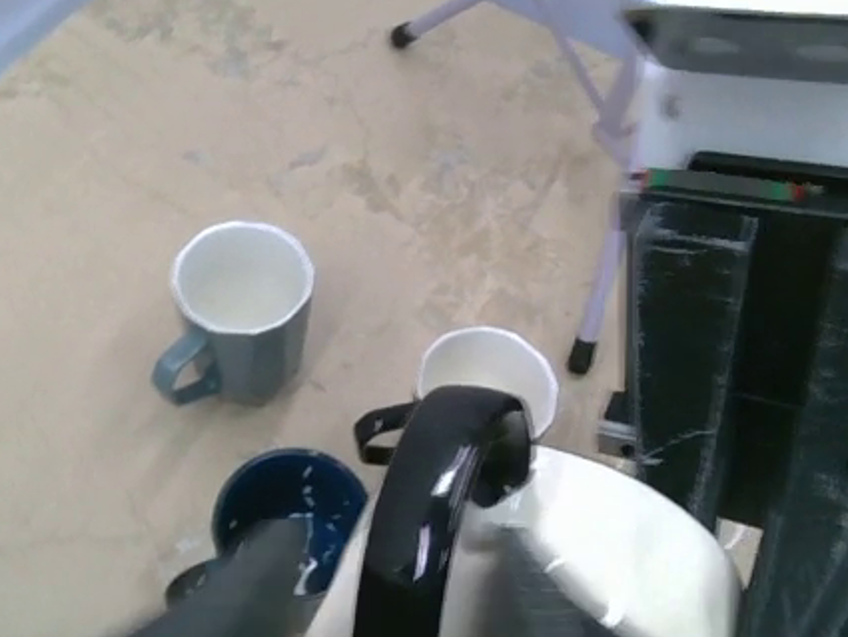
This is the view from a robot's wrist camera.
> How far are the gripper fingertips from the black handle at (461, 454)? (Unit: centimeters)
2.5 cm
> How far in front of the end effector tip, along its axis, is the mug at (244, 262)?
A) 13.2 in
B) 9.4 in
A
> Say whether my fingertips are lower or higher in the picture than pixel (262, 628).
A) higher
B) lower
A
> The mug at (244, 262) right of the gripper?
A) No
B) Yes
A
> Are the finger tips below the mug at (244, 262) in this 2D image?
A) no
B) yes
B
